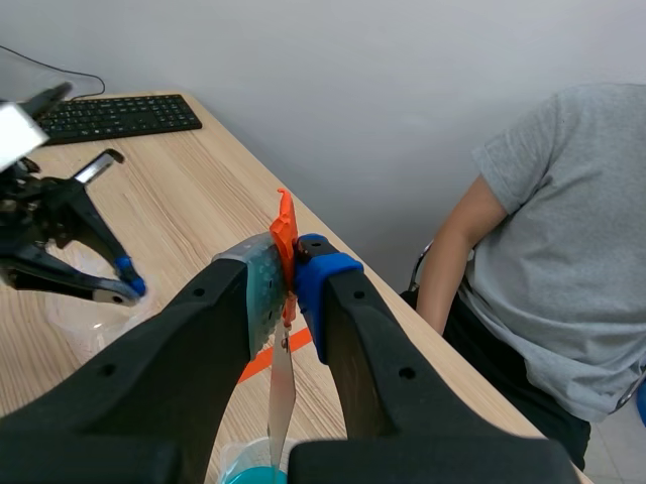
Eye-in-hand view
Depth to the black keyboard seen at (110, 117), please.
28.2 inches

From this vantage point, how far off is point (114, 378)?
2.4 inches

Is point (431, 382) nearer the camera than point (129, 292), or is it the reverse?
point (431, 382)

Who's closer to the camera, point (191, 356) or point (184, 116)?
point (191, 356)

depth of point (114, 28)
31.5 inches

